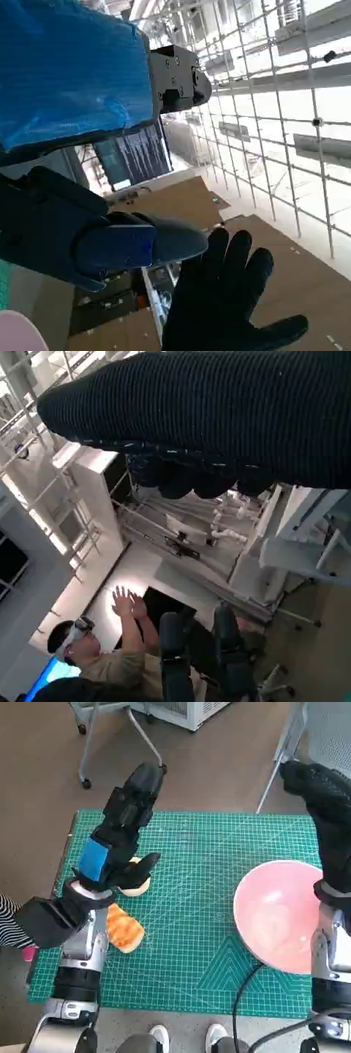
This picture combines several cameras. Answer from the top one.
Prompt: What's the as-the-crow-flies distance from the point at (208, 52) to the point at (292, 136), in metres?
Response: 1.981 metres

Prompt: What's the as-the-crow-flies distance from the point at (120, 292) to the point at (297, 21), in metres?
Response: 3.069 metres

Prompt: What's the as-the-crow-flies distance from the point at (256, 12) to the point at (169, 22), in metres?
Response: 2.038 metres

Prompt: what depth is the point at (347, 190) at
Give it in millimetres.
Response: 2804 millimetres

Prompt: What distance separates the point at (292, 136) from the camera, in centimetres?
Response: 328.1 centimetres

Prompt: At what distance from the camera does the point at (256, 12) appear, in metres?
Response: 3.215 metres

